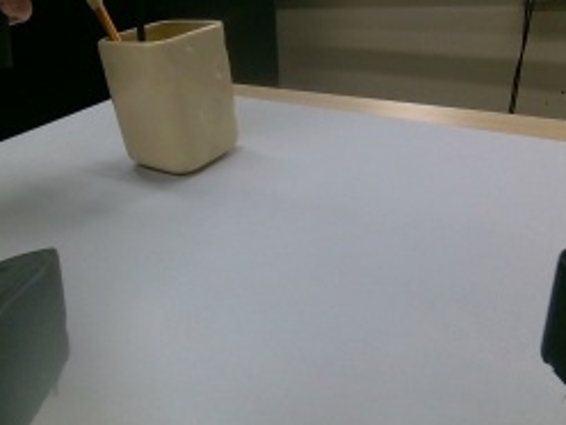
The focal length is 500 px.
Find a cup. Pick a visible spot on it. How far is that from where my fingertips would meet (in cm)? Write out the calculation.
Where the fingertips would meet: at (298, 261), depth: about 11.2 cm
Cup: at (170, 97), depth: about 38.1 cm
Forward = object depth - fingertip depth = 38.1 - 11.2 = 26.9 cm
Right of the fingertips: about -7.7 cm
Down from the fingertips: about -11.0 cm
Distance = sqrt(forward^2 + right^2 + down^2) = sqrt(26.9^2 + (-7.7)^2 + (-11.0)^2) = 30.1 cm
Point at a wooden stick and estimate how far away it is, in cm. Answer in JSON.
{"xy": [101, 10], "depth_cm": 39.9}
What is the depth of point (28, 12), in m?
0.368
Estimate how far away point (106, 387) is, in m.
0.231
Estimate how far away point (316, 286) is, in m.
0.273
